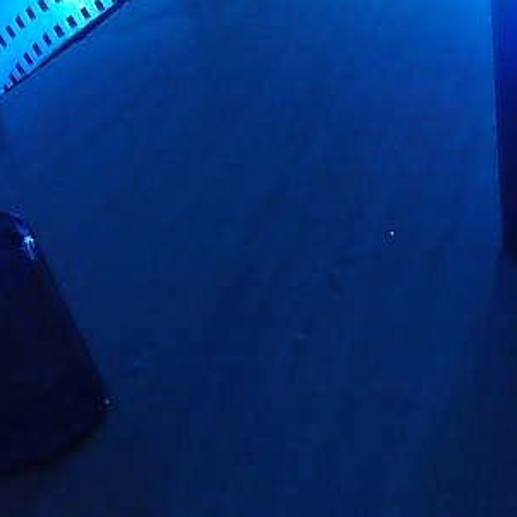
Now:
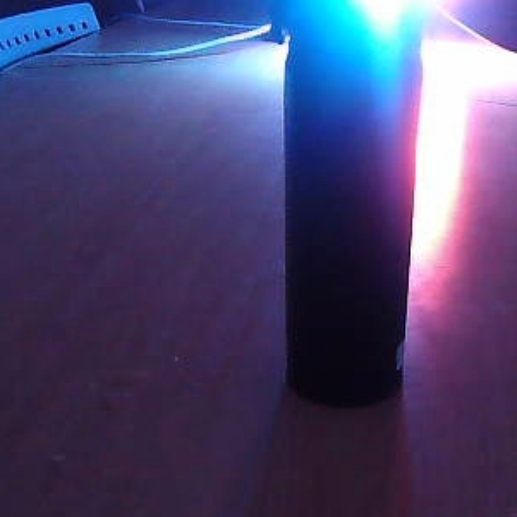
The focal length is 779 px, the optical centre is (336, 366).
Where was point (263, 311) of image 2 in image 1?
[474, 173]
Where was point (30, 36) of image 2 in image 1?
out of view
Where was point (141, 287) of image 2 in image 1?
[353, 160]
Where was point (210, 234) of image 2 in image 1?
[414, 93]
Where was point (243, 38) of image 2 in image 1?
out of view
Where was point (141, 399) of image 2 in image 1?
[365, 275]
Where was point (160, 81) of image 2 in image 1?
out of view
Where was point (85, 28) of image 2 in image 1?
out of view
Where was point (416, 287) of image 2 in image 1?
out of view
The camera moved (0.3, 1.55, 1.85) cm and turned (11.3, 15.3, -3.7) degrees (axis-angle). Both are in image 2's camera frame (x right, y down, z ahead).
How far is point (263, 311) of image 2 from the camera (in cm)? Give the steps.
Match in image 1: (474, 173)
Lens distortion: small
With the camera's turn undone = (474, 173) rotated by (-11.3, -15.3, 3.7) degrees = (270, 335)
Disparity in y = 335 − 311 = 24 px
Pixels from centre = 335 − 366 = -31 px
Depth = (focal length × move down − pixels from centre × move ahead) ÷ disparity = (779 × 1.55 − (-31) × 1.85) ÷ 24 = (1207.45 − (-57.35)) ÷ 24 = 1264.8 ÷ 24 = 52.7 cm
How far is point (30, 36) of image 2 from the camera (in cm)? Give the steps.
Match in image 1: out of view, so can't triangulate
Depth ≈ 140.4 cm
